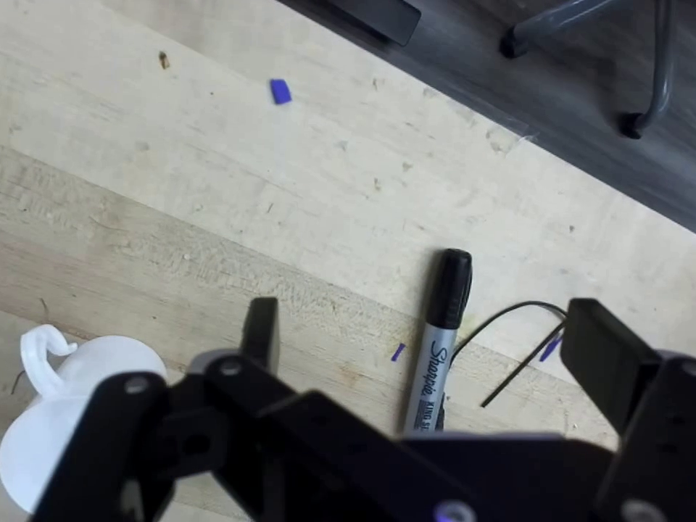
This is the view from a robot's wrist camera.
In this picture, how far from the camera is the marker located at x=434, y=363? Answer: 35.4 cm
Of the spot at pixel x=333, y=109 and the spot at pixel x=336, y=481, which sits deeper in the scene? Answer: the spot at pixel x=333, y=109
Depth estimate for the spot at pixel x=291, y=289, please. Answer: 34.2 cm
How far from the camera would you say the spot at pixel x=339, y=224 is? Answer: 33.7 cm
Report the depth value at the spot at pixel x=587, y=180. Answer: 36.5 cm
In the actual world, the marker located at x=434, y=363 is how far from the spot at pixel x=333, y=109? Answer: 17.6 cm
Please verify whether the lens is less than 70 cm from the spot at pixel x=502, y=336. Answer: yes
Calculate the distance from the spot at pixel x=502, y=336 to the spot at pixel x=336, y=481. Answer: 32.4 cm
